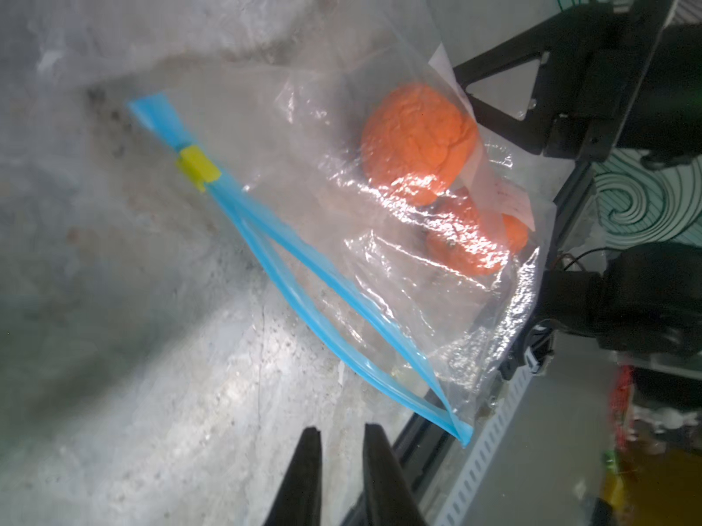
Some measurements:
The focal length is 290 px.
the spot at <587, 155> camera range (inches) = 6.5
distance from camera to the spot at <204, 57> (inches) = 5.8
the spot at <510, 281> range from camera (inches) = 7.3
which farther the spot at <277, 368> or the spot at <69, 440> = spot at <277, 368>
